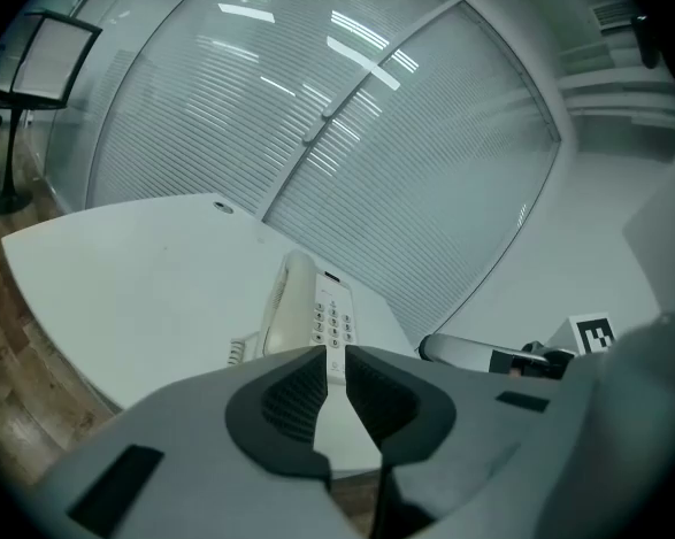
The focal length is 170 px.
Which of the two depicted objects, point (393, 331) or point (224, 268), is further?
point (393, 331)

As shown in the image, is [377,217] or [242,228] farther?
[377,217]

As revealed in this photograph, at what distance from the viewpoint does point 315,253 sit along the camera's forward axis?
662 mm

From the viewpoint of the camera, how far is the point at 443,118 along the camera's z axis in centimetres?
48.2

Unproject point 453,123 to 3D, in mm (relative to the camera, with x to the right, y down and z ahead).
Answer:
(472, -586, 490)

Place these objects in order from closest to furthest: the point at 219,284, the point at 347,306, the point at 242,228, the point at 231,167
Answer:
1. the point at 219,284
2. the point at 347,306
3. the point at 242,228
4. the point at 231,167

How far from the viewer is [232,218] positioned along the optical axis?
17.13 inches

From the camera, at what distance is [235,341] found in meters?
0.180

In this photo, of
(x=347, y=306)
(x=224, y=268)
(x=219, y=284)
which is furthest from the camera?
(x=347, y=306)

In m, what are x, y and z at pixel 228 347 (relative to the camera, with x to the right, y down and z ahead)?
(-0.122, 0.089, 0.168)

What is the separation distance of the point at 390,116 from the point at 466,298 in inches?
37.02

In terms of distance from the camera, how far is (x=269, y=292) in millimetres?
303

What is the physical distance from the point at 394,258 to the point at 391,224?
0.142 metres

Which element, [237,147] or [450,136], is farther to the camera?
[450,136]

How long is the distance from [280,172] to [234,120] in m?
0.264

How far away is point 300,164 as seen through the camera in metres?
0.530

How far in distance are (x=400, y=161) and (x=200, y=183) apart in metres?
0.735

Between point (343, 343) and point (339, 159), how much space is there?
1.861 feet

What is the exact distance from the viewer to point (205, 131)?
16.41 inches

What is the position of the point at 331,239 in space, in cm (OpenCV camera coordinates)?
(-2.2, -11.3, 64.7)

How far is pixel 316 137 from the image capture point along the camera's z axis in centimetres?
49.0

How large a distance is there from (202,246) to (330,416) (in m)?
0.335

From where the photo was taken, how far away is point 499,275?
2.374 ft
